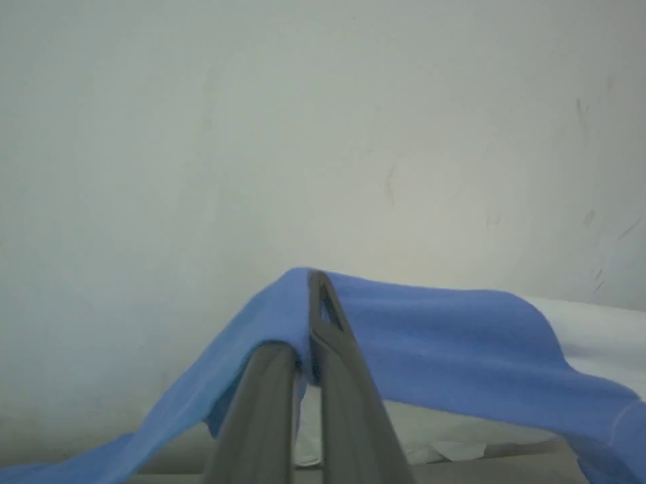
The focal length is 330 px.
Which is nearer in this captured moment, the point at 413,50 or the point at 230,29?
the point at 230,29

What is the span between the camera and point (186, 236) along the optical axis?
0.22 meters

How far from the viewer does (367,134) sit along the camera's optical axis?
199mm

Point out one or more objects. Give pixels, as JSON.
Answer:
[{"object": "garment", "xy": [441, 337]}]

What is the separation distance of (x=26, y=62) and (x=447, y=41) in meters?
0.28

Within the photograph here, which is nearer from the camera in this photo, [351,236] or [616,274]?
[351,236]

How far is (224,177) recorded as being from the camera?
199 millimetres

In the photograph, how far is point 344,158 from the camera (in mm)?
204

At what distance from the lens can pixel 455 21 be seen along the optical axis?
0.27 meters

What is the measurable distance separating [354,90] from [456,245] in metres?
0.14

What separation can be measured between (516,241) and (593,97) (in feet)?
0.72

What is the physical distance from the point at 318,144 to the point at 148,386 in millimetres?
254

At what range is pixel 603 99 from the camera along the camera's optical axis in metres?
0.34

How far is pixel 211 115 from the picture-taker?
18.0 centimetres

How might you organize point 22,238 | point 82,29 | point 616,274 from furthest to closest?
point 616,274
point 22,238
point 82,29

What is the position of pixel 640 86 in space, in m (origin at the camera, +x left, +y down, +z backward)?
(-0.364, -0.179, -0.363)

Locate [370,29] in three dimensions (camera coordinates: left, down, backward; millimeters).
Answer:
(-34, -156, -238)

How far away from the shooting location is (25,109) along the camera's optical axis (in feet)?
0.54
